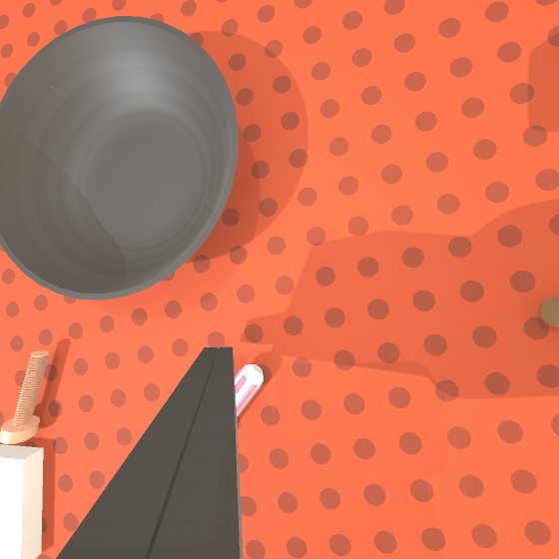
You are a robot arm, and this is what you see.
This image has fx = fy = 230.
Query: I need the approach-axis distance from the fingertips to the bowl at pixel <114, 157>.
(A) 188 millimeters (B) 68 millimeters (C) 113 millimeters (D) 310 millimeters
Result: (B)
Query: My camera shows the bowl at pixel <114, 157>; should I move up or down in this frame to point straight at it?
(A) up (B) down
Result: (A)
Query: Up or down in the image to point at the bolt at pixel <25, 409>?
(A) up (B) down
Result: (B)
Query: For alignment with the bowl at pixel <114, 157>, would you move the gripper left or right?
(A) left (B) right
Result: (A)
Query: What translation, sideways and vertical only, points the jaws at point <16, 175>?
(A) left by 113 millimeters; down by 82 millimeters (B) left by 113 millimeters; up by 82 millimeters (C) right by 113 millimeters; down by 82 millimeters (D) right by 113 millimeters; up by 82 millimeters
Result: (B)
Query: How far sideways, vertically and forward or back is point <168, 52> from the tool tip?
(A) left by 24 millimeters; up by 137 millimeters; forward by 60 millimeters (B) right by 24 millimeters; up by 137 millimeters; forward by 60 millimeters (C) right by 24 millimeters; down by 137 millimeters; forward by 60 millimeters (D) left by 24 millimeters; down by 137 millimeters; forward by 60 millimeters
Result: (A)
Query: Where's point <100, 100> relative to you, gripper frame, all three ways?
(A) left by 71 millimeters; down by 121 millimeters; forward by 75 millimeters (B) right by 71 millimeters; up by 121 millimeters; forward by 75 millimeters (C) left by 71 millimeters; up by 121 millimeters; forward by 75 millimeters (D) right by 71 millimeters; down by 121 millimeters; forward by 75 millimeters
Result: (C)
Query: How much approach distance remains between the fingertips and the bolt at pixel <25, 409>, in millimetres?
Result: 5 millimeters
